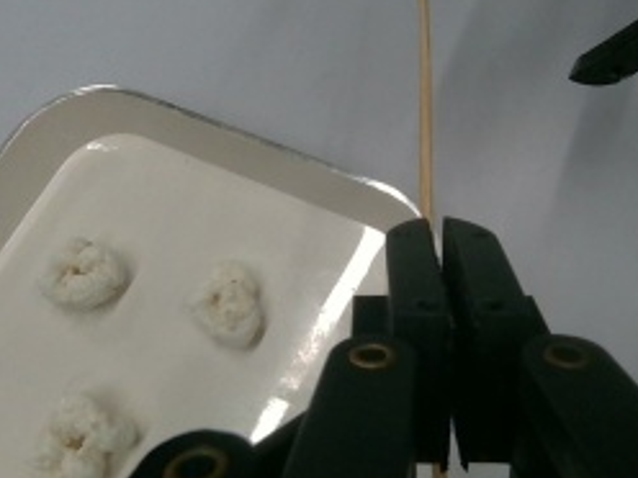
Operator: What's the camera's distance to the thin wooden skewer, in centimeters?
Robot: ~19.5 centimetres
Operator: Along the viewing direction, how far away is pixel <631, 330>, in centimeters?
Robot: ~15.7 centimetres
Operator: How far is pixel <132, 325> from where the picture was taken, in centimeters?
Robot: ~18.1 centimetres
